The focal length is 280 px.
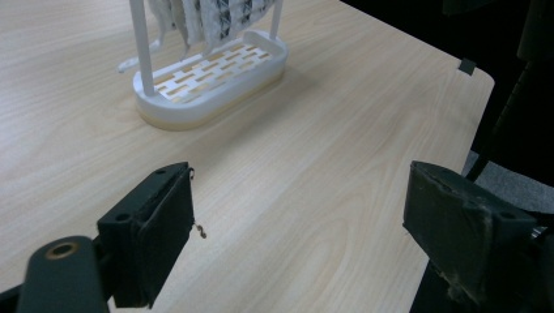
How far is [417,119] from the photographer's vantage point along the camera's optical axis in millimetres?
310

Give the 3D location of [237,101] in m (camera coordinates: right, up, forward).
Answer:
(-0.036, 0.051, 0.259)

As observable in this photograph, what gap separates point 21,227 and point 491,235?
21.6cm

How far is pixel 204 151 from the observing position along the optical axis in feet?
0.724

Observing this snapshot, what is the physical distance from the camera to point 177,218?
81 mm

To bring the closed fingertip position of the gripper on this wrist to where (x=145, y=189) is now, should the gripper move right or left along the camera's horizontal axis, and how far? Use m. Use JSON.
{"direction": "left", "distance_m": 0.043}

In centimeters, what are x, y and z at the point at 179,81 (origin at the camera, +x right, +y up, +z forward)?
(-8.7, 6.7, 25.3)

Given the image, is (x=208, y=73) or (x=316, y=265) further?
(x=208, y=73)

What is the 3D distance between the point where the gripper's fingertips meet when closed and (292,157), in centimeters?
12.3

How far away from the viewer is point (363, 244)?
7.77 inches

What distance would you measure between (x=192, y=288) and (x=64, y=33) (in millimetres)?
289

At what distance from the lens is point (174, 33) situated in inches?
12.81

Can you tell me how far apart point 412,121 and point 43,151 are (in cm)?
32.8

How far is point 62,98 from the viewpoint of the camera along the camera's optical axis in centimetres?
22.7

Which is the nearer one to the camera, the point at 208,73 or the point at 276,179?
the point at 276,179

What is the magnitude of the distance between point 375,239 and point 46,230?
207mm

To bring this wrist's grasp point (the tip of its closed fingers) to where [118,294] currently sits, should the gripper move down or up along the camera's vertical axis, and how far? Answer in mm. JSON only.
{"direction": "down", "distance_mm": 24}

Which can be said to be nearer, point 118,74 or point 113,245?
point 113,245

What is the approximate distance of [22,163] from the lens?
7.23 inches

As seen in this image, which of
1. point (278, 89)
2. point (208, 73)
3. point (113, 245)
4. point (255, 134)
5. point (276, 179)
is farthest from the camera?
point (278, 89)

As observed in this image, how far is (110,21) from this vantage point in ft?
1.031

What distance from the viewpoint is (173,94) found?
0.786ft

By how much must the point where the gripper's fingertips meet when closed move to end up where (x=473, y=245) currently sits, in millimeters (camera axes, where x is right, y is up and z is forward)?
(36, -13, -48)

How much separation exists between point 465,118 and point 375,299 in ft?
0.867

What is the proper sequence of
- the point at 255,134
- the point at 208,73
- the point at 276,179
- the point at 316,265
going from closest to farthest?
the point at 316,265 → the point at 276,179 → the point at 255,134 → the point at 208,73

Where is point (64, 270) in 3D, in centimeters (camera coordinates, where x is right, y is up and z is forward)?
(-3.9, -2.1, 5.2)

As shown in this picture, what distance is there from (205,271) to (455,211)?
137mm
